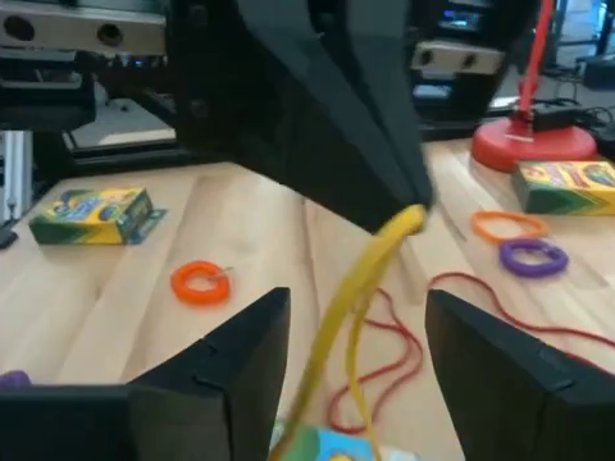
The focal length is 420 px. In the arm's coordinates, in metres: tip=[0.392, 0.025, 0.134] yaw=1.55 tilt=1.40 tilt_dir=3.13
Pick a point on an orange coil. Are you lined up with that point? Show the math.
Orange coil: at (200, 268)
Spot straight below the gripper: (367, 303)
Error right in the picture ≈ -0.135 m
Error up in the picture ≈ 0.219 m
Picture right, in the arm's axes = (cos(yaw), sin(yaw)) = (cos(1.55), sin(1.55)) = (0.021, 1.000)
Picture up, in the arm's axes = (-sin(yaw), cos(yaw)) = (-1.000, 0.021)
Move = error right × picture right + error up × picture up = -0.135 × (0.021, 1.000) + 0.219 × (-1.000, 0.021) = (-0.222, -0.130) m
Target = tip + move = (0.392, 0.025) + (-0.222, -0.130) = (0.170, -0.105) m
Length of the move = √((-0.222)² + (-0.130)²) = 0.257 m
Lined up (within 0.02 m)? 0.257 ≥ 0.02, so no
